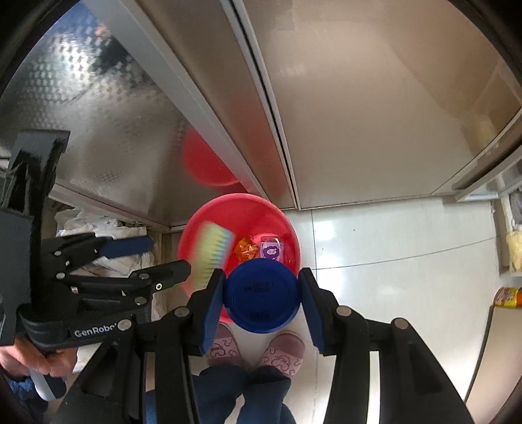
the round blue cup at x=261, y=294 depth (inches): 3.8
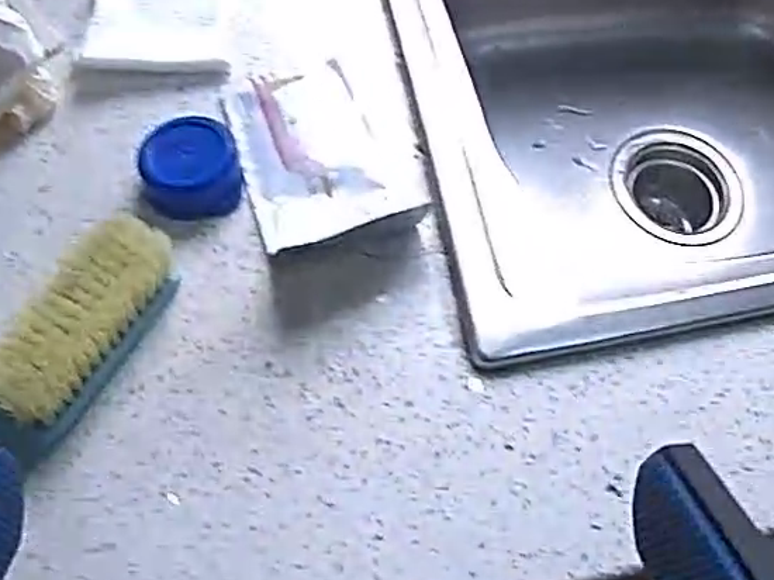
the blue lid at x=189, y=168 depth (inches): 13.2
